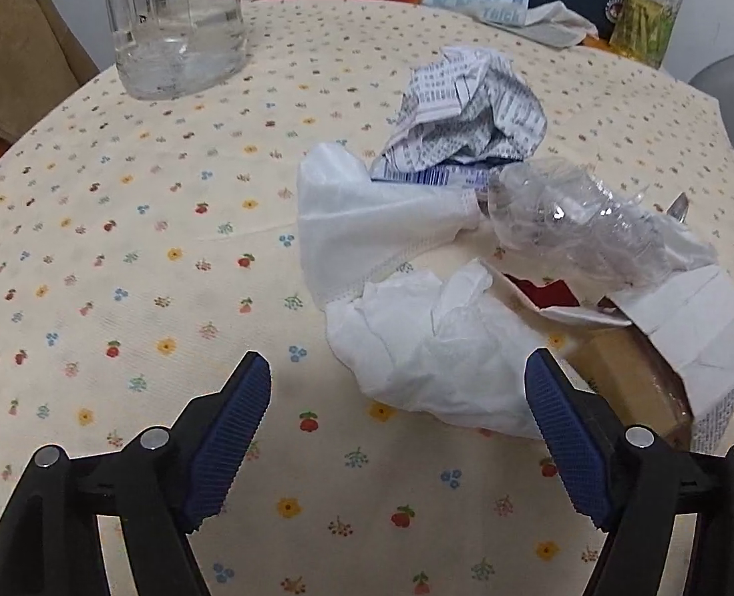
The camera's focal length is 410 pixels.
### farther from camera: the point at [134, 283] or the point at [529, 557]?
(1) the point at [529, 557]
(2) the point at [134, 283]
2

### I want to know how far the point at [381, 76] is from the camera.
(1) 29.6 cm
(2) 60.7 cm
1

### how far away is the point at [414, 241] from the camera in this shot
(1) 31.6 cm
(2) 8.9 cm
(3) 4.7 cm
(4) 16.8 cm
4

### Can you estimate how far the point at [381, 76] is from the point at [529, 557]?
(1) 32.8 cm
(2) 96.5 cm
(3) 56.2 cm
1

### How far off is the point at [321, 376] from the point at [134, 283]?
(1) 9.9 cm
(2) 17.7 cm
1

